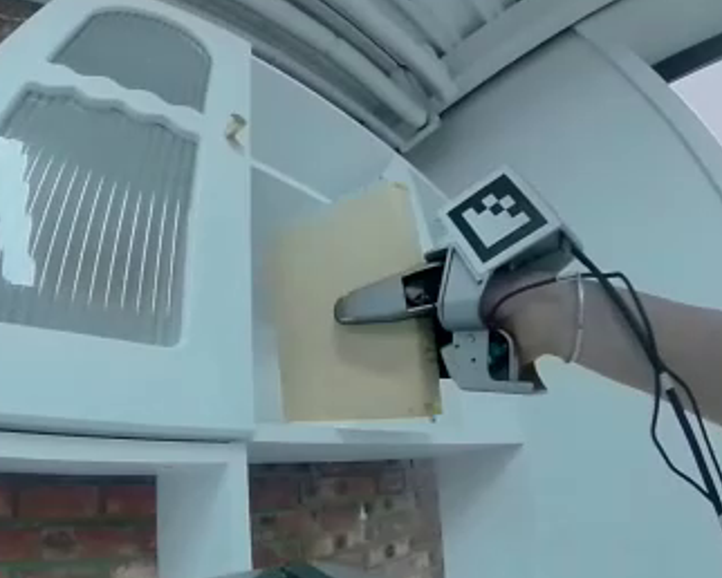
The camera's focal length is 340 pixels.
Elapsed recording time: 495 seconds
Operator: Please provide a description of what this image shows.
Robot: A hand wearing a gripper device holds a flat, pale yellow rectangular object at the opening of a white cabinet.
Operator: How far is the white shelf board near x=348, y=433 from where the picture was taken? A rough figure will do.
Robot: 314 millimeters
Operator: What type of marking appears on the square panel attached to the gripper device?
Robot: A black-and-white fiducial marker pattern
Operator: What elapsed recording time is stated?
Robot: The stated elapsed recording time is 495 seconds.
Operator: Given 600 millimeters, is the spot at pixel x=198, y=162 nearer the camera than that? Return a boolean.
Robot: True
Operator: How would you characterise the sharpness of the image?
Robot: Somewhat soft and slightly blurry
